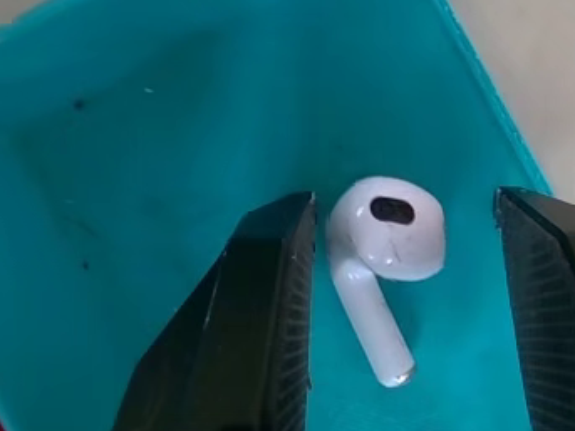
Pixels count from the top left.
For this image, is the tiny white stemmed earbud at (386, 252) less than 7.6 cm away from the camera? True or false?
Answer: false
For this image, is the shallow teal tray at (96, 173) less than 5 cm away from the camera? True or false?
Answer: false
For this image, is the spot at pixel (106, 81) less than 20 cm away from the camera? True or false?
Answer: true
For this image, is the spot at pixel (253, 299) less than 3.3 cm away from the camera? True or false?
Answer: false
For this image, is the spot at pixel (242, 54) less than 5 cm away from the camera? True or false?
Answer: false
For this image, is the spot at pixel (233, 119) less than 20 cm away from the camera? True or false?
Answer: true
